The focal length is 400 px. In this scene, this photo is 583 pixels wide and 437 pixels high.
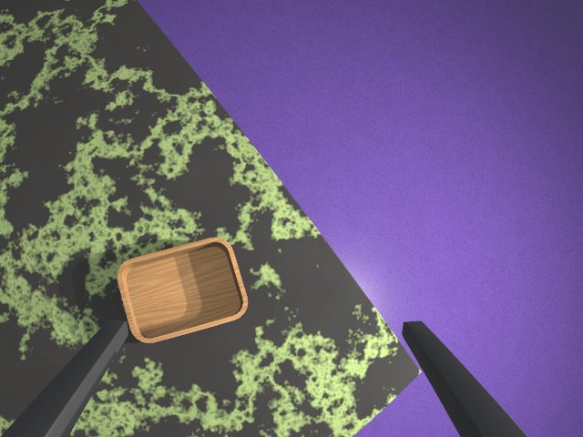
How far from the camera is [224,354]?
1.285ft

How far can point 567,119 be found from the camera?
5.127 feet

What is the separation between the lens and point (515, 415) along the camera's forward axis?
110.7 cm

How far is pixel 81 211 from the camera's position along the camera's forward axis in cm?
39.2

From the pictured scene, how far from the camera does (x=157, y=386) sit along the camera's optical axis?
1.201ft

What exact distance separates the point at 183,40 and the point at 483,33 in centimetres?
132.0

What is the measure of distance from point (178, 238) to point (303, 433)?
0.25m

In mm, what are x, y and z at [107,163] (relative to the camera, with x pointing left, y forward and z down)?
(207, 413, -63)

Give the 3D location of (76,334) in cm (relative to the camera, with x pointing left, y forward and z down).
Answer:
(22.0, 35.9, 12.1)

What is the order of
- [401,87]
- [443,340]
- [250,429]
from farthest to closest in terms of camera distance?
[401,87] > [443,340] > [250,429]

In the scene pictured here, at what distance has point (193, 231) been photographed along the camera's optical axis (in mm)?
417

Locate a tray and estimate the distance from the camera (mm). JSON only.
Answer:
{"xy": [181, 289], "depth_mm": 396}

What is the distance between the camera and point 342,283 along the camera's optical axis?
442mm

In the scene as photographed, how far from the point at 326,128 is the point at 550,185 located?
39.06 inches

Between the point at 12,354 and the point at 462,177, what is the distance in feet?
4.35

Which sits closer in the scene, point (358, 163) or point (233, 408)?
point (233, 408)

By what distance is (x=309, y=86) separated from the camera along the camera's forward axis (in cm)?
122.7
